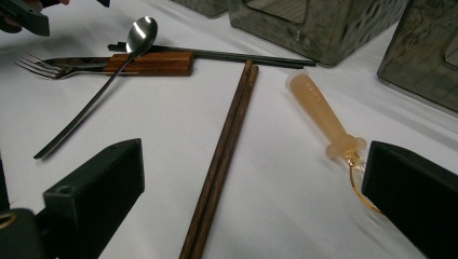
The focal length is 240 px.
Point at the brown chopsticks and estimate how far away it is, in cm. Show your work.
Location: (227, 146)
Edge pixels: (212, 158), (230, 164)
Span in the image = √((230 − 212)² + (164 − 158)²) = 19 px
Real span ≈ 1.3 cm
Depth = focal length × real span ÷ span in the image = 240 × 1.3 ÷ 19 = 16.4 cm
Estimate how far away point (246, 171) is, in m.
0.16
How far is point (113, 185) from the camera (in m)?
0.07
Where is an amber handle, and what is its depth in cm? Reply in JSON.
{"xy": [319, 110], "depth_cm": 17.1}
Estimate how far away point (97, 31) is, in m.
0.34
